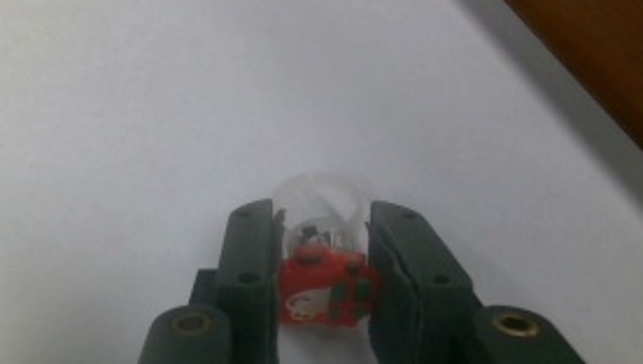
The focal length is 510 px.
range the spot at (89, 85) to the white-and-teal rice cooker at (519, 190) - Not in frame.
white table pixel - (15, 106)
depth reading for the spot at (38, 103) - 13 cm.
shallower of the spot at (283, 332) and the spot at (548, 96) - The spot at (283, 332).
